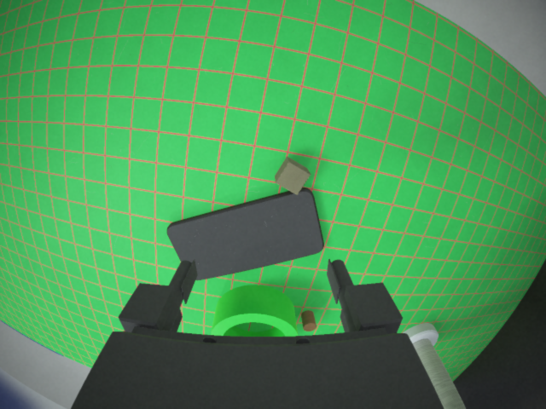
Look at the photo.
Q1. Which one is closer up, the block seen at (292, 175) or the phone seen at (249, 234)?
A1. the block

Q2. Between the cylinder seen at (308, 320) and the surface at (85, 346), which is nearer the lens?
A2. the cylinder seen at (308, 320)

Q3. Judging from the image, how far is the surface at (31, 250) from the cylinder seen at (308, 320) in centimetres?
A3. 43.0 centimeters

